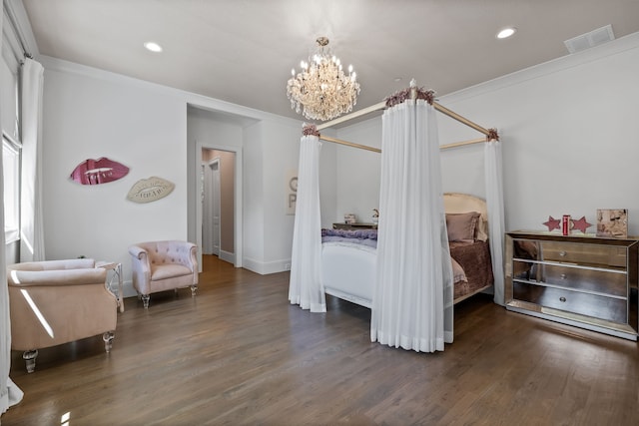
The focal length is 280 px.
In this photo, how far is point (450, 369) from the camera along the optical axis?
87.7 inches

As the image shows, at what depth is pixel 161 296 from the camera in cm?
416

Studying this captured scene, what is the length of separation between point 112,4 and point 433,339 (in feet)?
13.6

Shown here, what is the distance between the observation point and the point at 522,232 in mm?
3459

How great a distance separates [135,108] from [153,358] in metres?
3.50

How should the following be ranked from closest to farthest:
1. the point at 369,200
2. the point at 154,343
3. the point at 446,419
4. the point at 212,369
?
1. the point at 446,419
2. the point at 212,369
3. the point at 154,343
4. the point at 369,200

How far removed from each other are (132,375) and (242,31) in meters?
3.29

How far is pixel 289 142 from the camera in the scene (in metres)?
5.93

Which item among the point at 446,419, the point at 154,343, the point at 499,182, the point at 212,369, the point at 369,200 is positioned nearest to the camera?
the point at 446,419

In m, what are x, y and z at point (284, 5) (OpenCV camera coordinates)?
(-0.32, -1.87, 2.55)

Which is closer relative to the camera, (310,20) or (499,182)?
(310,20)

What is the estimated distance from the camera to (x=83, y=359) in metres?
2.39

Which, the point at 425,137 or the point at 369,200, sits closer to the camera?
the point at 425,137

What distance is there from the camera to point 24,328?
2145 millimetres

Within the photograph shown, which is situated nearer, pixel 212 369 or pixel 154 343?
pixel 212 369

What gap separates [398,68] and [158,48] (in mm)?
2967

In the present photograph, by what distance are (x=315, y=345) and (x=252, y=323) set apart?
0.86m

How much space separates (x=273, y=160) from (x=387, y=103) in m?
3.37

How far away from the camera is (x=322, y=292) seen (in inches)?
138

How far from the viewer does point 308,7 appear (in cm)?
258

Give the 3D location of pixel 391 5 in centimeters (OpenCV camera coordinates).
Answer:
(65, -188, 256)

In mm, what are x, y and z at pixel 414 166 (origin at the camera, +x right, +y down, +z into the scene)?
(854, -420, 2535)

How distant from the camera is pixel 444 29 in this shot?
2.92m
